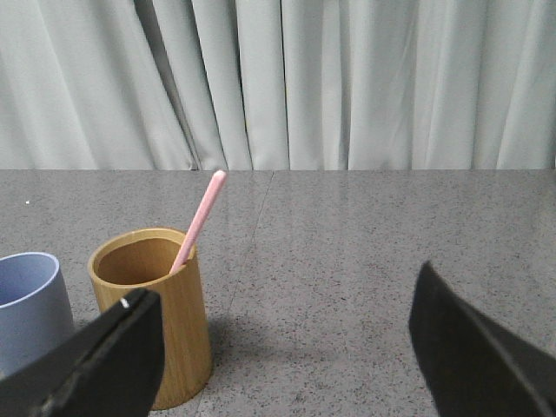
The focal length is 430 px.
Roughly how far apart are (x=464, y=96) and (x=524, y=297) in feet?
1.194

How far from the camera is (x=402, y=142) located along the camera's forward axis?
761 millimetres

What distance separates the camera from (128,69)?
0.780 metres

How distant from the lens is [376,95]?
724 mm

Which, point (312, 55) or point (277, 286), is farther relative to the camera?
point (312, 55)

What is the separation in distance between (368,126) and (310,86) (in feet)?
0.403

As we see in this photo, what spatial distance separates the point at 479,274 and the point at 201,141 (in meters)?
0.515

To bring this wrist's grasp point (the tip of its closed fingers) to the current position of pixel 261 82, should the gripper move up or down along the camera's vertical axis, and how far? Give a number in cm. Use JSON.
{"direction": "up", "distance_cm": 23.0}

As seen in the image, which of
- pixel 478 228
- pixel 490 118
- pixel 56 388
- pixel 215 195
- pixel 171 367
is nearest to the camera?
pixel 56 388

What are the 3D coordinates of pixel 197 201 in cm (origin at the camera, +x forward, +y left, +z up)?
(70.8, 12.9, -0.4)

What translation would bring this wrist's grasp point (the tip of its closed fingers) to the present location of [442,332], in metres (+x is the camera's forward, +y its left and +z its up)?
(-0.022, -0.034, 0.003)

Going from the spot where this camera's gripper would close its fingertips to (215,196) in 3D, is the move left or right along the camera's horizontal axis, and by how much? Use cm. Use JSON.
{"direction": "left", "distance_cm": 4.4}

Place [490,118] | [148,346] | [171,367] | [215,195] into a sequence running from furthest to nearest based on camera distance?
[490,118], [171,367], [215,195], [148,346]

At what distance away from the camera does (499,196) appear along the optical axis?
667 mm

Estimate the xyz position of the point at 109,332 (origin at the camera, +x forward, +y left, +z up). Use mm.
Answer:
(89, 34, -28)

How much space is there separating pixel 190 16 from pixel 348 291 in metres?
0.510

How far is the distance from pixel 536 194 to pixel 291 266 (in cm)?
41.9

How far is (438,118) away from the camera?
721mm

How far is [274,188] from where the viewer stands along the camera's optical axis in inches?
28.88

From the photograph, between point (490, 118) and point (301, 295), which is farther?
point (490, 118)

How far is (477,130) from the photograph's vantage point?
2.424 ft

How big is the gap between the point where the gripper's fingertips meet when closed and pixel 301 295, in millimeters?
375

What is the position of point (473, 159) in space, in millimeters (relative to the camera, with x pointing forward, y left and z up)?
(764, -352, 69)

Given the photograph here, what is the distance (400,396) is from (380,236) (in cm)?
25.2

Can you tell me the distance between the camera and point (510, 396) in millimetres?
69

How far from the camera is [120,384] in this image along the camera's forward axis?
9.0 centimetres

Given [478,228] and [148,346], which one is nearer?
[148,346]
